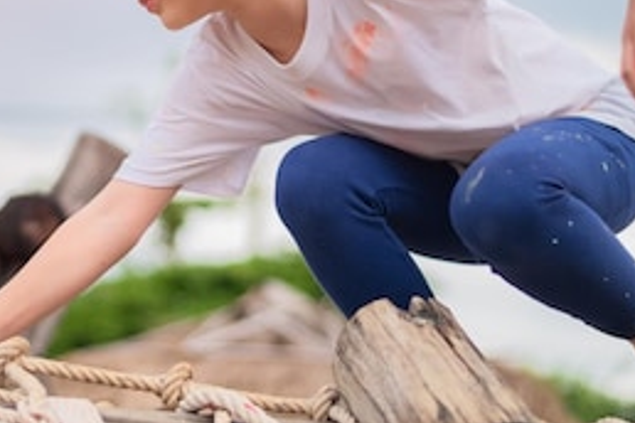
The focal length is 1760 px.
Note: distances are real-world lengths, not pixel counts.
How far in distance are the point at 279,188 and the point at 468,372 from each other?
757mm

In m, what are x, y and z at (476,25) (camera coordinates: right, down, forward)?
(0.24, -0.29, 2.72)

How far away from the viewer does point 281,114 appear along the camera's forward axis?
9.15 feet

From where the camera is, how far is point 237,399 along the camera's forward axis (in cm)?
204

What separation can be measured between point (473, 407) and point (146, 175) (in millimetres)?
926

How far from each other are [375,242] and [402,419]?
2.26 ft

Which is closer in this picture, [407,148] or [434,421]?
[434,421]

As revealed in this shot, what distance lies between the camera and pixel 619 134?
2708 millimetres

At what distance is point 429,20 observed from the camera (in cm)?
268

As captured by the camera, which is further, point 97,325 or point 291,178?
point 97,325

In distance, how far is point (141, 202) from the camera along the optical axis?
2.69 m

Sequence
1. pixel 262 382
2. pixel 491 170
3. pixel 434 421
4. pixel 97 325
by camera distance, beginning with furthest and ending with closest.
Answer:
1. pixel 97 325
2. pixel 262 382
3. pixel 491 170
4. pixel 434 421

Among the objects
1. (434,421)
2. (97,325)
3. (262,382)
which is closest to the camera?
(434,421)

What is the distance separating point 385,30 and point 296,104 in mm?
187

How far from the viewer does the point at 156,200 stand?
8.86 feet

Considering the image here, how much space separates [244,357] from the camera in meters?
7.44

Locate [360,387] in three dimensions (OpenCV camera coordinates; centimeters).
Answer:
(5, 21, 207)

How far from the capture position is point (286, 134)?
9.32 ft

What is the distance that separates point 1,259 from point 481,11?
257cm

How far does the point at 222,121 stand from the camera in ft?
9.13

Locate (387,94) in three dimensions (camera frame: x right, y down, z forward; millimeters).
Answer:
(107, -179, 2694)

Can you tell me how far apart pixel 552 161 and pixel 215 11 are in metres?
0.56
